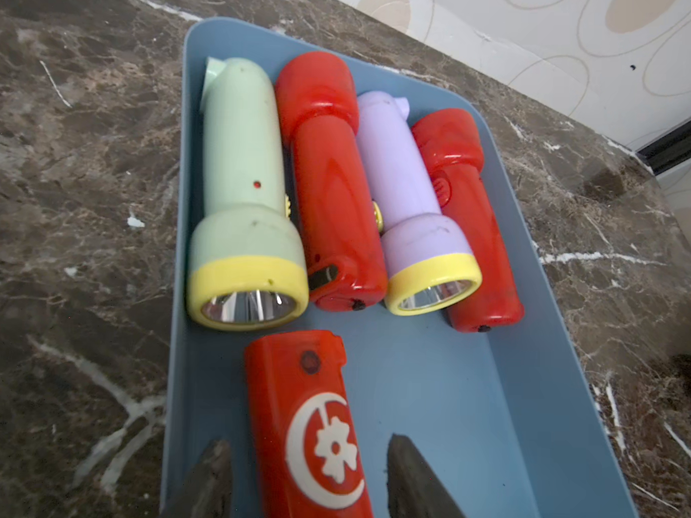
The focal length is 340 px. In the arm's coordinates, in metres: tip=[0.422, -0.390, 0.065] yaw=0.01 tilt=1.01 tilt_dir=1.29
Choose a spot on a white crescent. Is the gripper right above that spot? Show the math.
White crescent: pixel (299, 455)
Going straight down, the gripper lands at: (293, 456)
Gap right in the image ≈ 0.002 m
Gap up in the image ≈ 0.001 m
Image right, in the arm's axes = (cos(yaw), sin(yaw)) = (cos(0.01), sin(0.01)) = (1.000, 0.010)
Image up, in the arm's axes = (-sin(yaw), cos(yaw)) = (-0.010, 1.000)
Move = gap right × image right + gap up × image up = 0.002 × (1.000, 0.010) + 0.001 × (-0.010, 1.000) = (0.002, 0.001) m
Goal = tip + move = (0.422, -0.390) + (0.002, 0.001) = (0.424, -0.389) m
Length of the move = √(0.002² + 0.001²) = 0.002 m
Lined up (within 0.02 m)? 0.002 < 0.02, so yes
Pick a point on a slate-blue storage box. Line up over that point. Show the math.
Slate-blue storage box: pixel (431, 408)
Going straight down, the gripper lands at: (293, 456)
Gap right in the image ≈ 0.086 m
Gap up in the image ≈ 0.019 m
Image right, in the arm's axes = (cos(yaw), sin(yaw)) = (cos(0.01), sin(0.01)) = (1.000, 0.010)
Image up, in the arm's axes = (-sin(yaw), cos(yaw)) = (-0.010, 1.000)
Move = gap right × image right + gap up × image up = 0.086 × (1.000, 0.010) + 0.019 × (-0.010, 1.000) = (0.086, 0.020) m
Goal = tip + move = (0.422, -0.390) + (0.086, 0.020) = (0.508, -0.370) m
Length of the move = √(0.086² + 0.020²) = 0.088 m
Lined up already (within 0.02 m)? 0.088 ≥ 0.02, so no
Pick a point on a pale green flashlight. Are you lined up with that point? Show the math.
Pale green flashlight: pixel (242, 199)
Going straight down, the gripper lands at: (293, 456)
Gap right in the image ≈ -0.024 m
Gap up in the image ≈ 0.081 m
Image right, in the arm's axes = (cos(yaw), sin(yaw)) = (cos(0.01), sin(0.01)) = (1.000, 0.010)
Image up, in the arm's axes = (-sin(yaw), cos(yaw)) = (-0.010, 1.000)
Move = gap right × image right + gap up × image up = -0.024 × (1.000, 0.010) + 0.081 × (-0.010, 1.000) = (-0.025, 0.081) m
Goal = tip + move = (0.422, -0.390) + (-0.025, 0.081) = (0.397, -0.309) m
Length of the move = √((-0.025)² + 0.081²) = 0.085 m
Lined up (within 0.02 m)? 0.085 ≥ 0.02, so no
